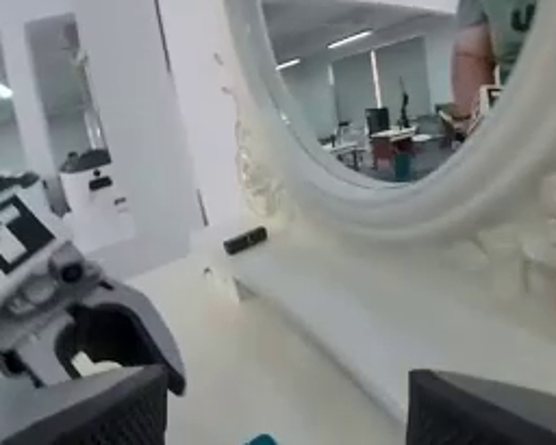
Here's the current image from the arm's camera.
Query: The spot at pixel (38, 103) or the spot at pixel (196, 441): which one is nearer the camera? Format: JSON
Result: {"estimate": "spot at pixel (196, 441)"}
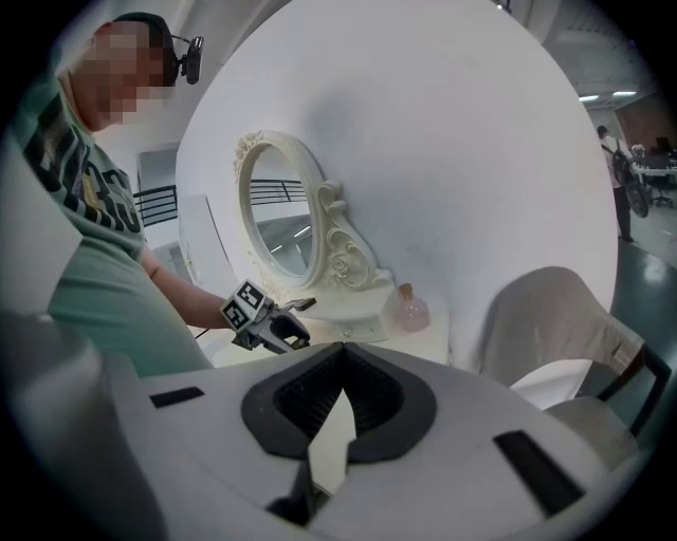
Query: The spot at pixel (288, 274) or the spot at pixel (462, 296): which one is nearer the camera? Format: JSON
Result: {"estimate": "spot at pixel (462, 296)"}
